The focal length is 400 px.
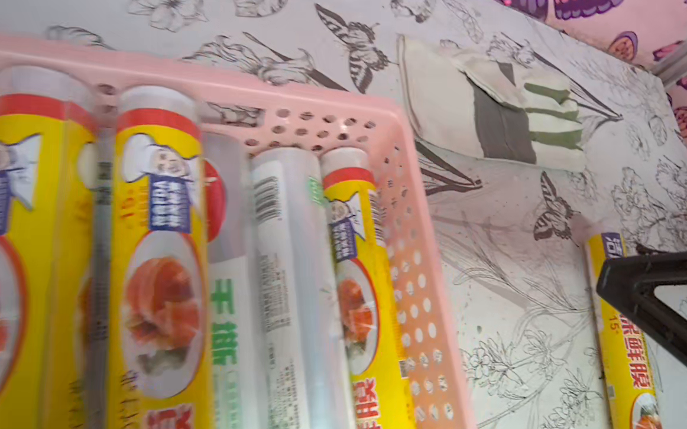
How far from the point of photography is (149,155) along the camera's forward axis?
20.8cm

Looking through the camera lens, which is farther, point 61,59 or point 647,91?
point 647,91

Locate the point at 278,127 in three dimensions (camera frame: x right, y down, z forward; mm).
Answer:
(-40, -52, 276)

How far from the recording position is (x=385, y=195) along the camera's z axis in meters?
0.292

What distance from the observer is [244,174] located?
0.266 meters

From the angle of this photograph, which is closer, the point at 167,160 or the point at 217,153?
the point at 167,160

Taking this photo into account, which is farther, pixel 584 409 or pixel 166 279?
pixel 584 409

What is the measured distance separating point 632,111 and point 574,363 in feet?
1.408

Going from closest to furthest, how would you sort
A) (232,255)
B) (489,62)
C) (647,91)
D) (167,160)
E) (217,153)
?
(167,160), (232,255), (217,153), (489,62), (647,91)

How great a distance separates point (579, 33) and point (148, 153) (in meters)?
0.676

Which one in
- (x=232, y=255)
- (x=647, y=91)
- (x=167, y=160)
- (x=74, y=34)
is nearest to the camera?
(x=167, y=160)

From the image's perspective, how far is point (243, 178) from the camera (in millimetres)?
265

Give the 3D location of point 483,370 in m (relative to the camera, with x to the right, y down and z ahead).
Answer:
(0.114, 0.120, 0.303)

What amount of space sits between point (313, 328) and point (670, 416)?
39.0 centimetres

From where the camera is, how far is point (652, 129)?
0.560m

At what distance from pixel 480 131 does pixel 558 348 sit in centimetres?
21.9

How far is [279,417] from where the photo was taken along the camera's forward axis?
21.5 centimetres

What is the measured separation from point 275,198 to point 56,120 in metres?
0.106

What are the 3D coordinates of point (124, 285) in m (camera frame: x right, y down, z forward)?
(-0.090, 0.029, 0.185)

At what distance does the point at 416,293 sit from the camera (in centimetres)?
25.2

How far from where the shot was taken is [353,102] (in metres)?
0.265

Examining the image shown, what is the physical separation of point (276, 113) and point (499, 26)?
1.286 ft

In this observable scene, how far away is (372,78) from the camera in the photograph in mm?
395
